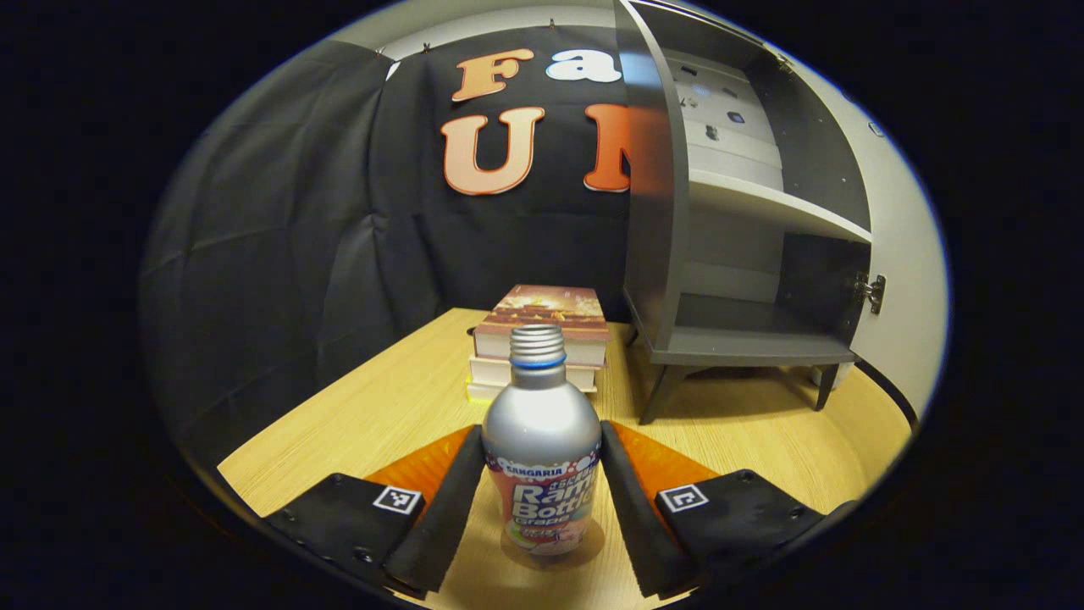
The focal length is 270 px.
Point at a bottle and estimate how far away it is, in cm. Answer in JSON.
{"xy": [539, 424], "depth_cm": 10.4}
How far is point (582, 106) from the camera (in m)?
0.53
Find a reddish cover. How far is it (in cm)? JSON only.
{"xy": [562, 306], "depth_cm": 45.4}
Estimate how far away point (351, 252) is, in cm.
65.0
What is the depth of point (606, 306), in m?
0.69
